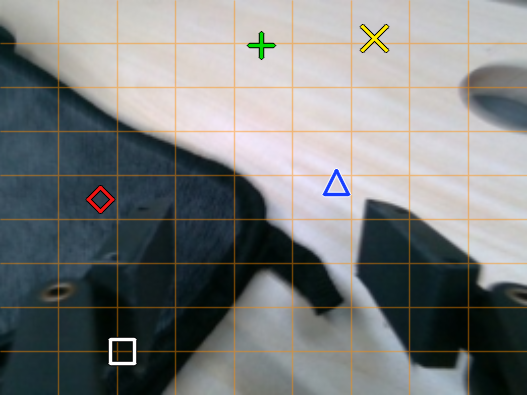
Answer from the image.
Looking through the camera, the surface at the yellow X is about 20.6cm away.
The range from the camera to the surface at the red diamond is 13.0cm.
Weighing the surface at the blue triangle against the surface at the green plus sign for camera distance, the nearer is the surface at the blue triangle.
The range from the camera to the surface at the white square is 6.5cm.
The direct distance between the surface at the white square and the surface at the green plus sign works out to 18.4cm.
